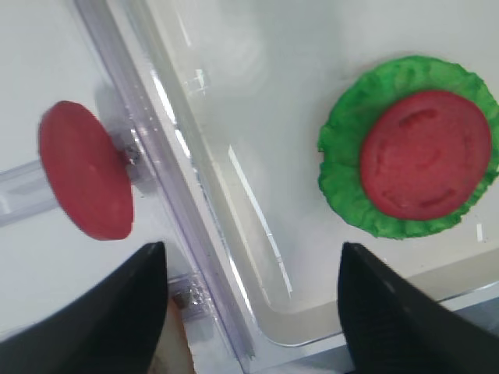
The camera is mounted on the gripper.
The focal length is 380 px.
the tomato slice seen at x=425, y=156 lateral offset (millimetres; use signs: + is right): 109
